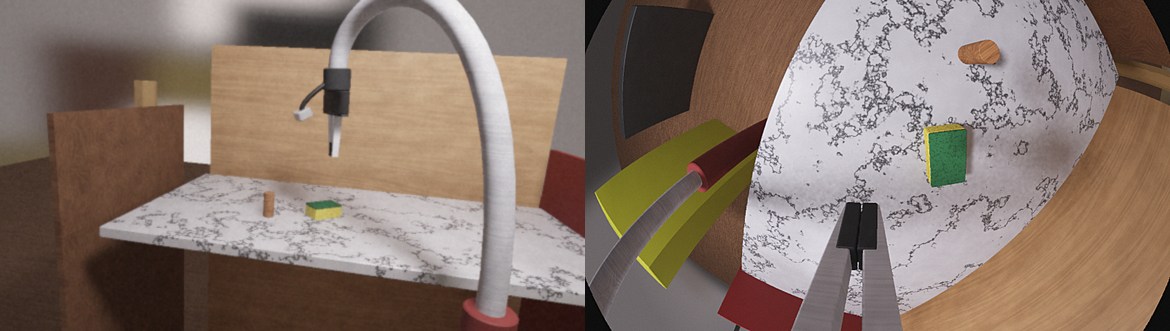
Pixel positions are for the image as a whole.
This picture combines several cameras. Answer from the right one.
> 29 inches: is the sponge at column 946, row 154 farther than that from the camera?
no
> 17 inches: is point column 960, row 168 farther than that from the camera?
no
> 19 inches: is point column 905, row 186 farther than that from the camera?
no
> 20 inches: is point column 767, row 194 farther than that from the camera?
no
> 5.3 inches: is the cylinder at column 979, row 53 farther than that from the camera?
yes
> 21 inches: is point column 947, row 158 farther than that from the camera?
no
